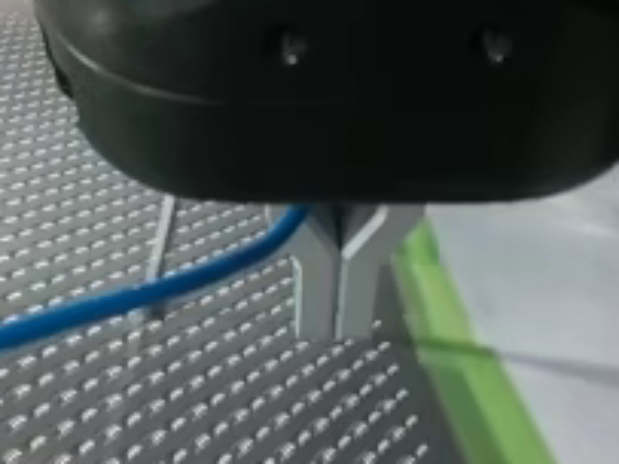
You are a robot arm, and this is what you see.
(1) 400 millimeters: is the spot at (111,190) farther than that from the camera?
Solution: Yes
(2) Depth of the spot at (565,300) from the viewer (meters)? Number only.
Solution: 0.624
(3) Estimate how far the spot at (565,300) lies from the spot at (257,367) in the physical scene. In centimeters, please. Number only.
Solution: 25.5
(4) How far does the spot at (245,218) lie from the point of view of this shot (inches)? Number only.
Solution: 23.3
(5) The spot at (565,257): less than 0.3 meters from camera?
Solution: No
